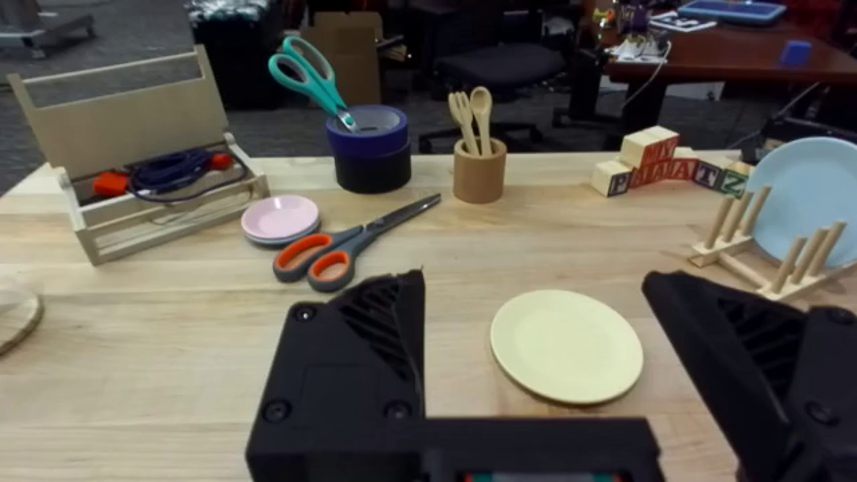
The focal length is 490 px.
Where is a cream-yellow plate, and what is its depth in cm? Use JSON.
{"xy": [567, 344], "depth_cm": 38.0}
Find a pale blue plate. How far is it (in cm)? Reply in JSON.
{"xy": [808, 201], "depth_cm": 43.2}
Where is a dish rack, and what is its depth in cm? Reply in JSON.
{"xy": [769, 257], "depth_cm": 47.3}
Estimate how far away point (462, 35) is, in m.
2.247
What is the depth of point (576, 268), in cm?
46.4
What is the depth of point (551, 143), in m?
2.628
